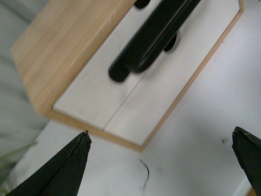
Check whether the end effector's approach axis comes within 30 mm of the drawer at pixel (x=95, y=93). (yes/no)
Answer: no
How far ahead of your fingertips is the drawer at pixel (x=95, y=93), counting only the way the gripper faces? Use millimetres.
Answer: 98
